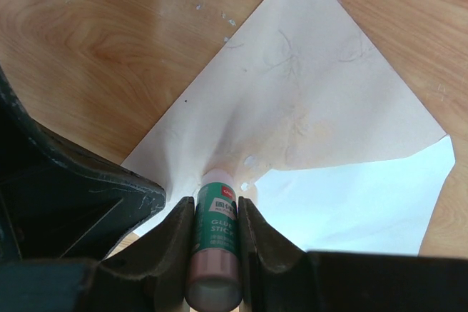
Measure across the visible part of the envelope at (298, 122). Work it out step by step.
Actual size ≈ 14.5 cm
Opposite edges: (167, 111), (448, 136)
Size in the image = √((448 - 167)² + (136 - 111)²) = 282 px
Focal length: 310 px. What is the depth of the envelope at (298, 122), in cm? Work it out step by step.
Distance = focal length × actual size / size in the image = 310 × 14.5 / 282 = 15.9 cm
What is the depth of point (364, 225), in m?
0.181
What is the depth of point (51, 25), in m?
0.139
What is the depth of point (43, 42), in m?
0.142
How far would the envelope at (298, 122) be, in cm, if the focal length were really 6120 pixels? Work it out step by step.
Distance = focal length × actual size / size in the image = 6120 × 14.5 / 282 = 314.7 cm
